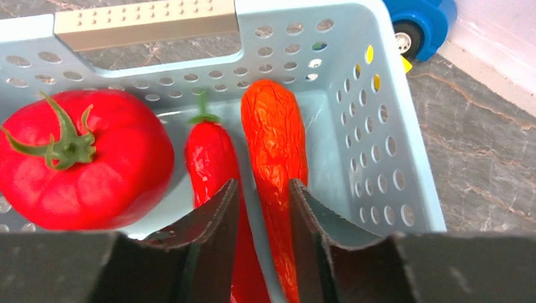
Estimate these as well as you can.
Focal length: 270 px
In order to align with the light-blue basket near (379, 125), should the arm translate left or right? Right, that's it.
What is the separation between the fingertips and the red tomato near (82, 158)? About 3.4 inches straight-line.
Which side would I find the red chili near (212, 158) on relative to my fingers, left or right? Going by the photo, left.
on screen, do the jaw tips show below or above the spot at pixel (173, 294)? In the picture, the jaw tips are above the spot at pixel (173, 294).
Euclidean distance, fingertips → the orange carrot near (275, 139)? Roughly 1.0 inches.
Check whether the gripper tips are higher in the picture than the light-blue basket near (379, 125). No.
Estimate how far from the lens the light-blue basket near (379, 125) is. Depth: 5.1 inches.
